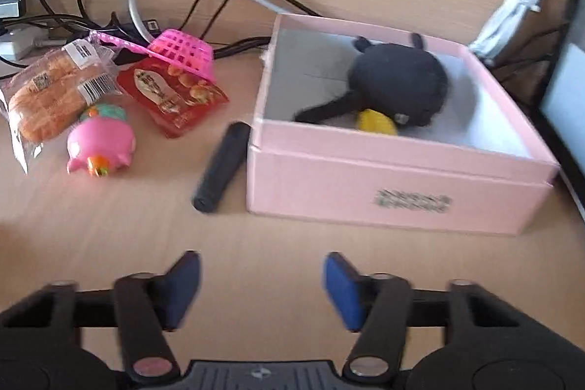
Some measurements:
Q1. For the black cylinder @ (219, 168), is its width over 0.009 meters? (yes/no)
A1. Yes.

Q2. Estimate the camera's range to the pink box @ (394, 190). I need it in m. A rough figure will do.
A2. 0.21 meters.

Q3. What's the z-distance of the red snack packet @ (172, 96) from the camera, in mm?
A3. 292 millimeters.

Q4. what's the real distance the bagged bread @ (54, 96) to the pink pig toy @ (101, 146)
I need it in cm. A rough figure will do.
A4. 6 centimeters.

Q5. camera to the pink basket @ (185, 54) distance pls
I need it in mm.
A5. 303 millimeters.

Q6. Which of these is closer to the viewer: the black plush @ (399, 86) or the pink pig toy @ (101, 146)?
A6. The pink pig toy.

